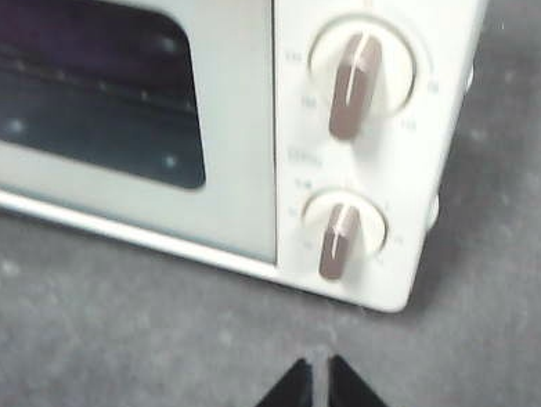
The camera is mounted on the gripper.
The distance between the lens and pixel (94, 61) is 0.257 metres.
The distance from the camera to pixel (406, 360) comes out to 0.303 metres.
The distance of pixel (518, 144) from pixel (538, 36) is about 0.154 metres.
In camera coordinates, pixel (374, 227) has a depth of 0.254 metres.
Between pixel (418, 308) and pixel (359, 31), the one that lies farther from the camera is pixel (418, 308).
The difference in camera distance, pixel (538, 36) minus pixel (518, 144), is 0.101 metres.
